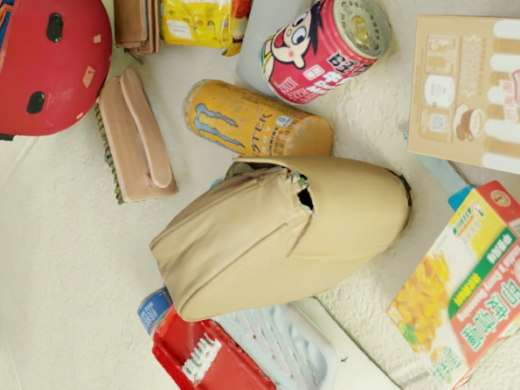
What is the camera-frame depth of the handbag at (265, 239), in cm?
60.3
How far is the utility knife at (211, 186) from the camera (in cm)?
84.2
